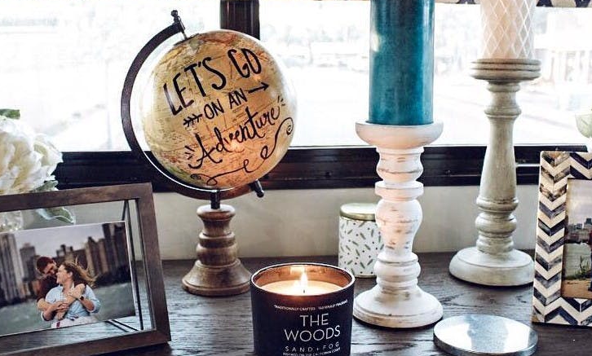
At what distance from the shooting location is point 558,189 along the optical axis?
110cm

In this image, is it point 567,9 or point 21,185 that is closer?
point 21,185

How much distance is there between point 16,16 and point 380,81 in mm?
777

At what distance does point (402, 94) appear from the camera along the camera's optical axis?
3.35 ft

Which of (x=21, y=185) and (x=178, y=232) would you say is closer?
(x=21, y=185)

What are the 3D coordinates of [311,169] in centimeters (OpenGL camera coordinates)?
(3, 2, -146)

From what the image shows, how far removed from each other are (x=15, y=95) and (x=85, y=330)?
0.61 metres

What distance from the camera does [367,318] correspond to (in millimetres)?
1097

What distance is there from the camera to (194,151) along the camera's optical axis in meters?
1.07

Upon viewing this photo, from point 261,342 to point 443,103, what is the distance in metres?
0.79

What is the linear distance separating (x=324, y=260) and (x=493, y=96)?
459 millimetres

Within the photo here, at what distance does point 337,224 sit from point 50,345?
0.67 metres

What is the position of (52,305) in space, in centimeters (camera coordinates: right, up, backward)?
(-34, -18, -98)

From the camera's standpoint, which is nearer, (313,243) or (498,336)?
(498,336)

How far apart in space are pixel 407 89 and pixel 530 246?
26.5 inches

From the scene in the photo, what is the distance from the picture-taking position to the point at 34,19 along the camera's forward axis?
139 cm

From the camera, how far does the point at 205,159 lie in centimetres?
108

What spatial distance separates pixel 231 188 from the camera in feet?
3.86

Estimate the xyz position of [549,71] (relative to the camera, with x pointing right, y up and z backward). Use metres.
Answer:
(0.56, 0.24, -1.56)

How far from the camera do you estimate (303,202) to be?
4.80ft

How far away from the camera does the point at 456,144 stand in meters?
1.53
